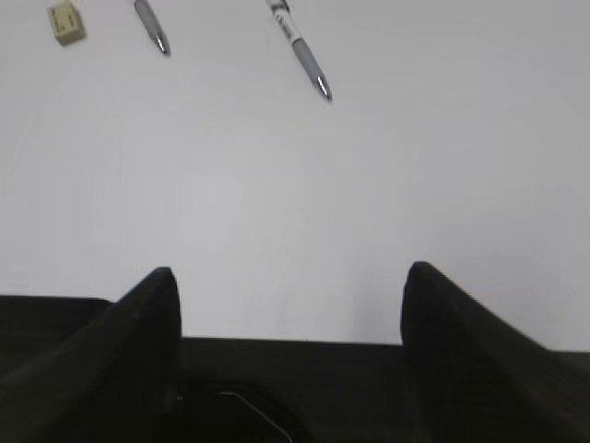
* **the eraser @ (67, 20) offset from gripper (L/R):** left 18.1 cm
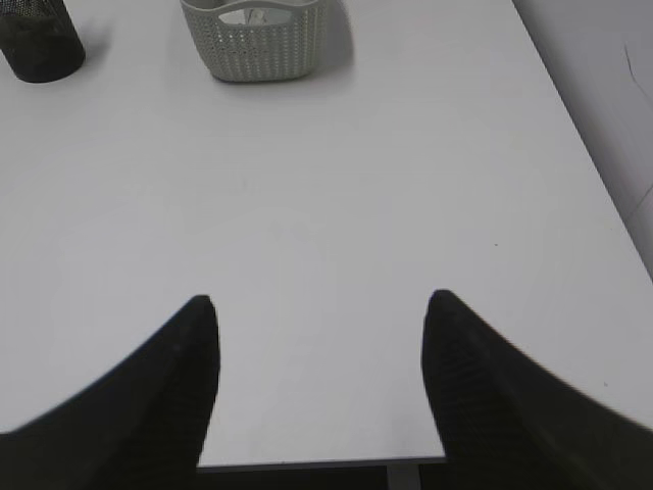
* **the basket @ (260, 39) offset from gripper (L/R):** left 5.3 cm
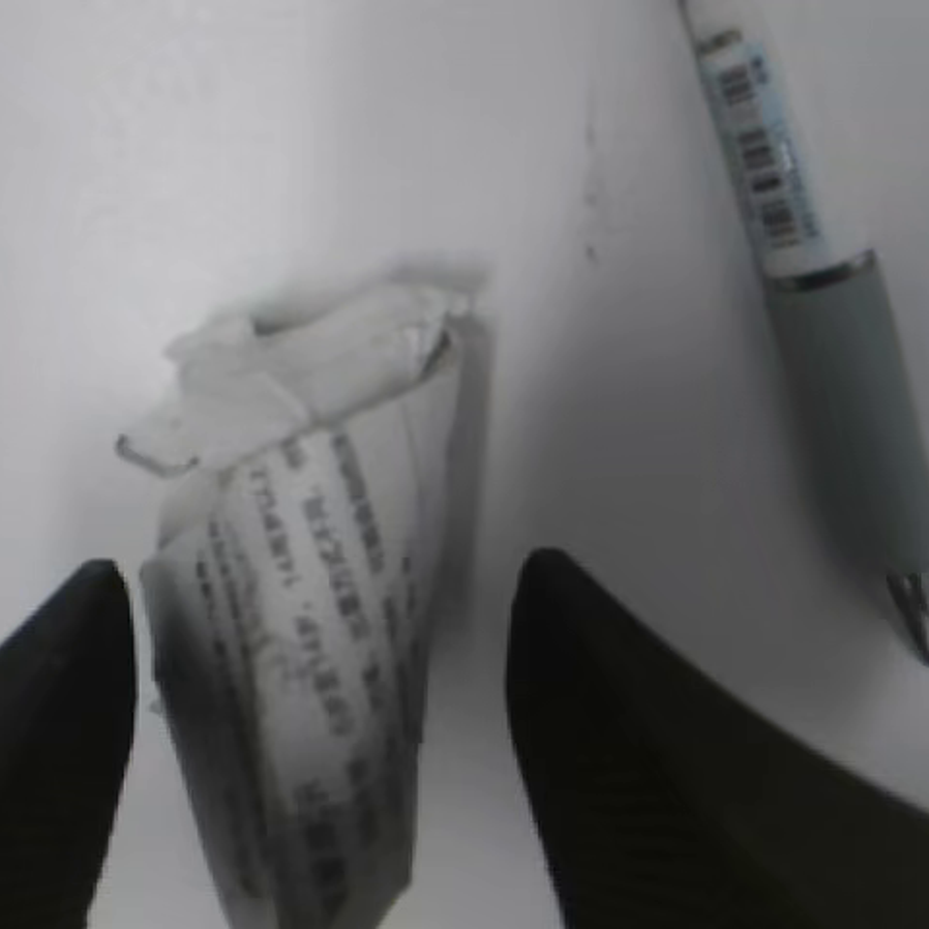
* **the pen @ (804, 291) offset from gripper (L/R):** right 5.4 cm
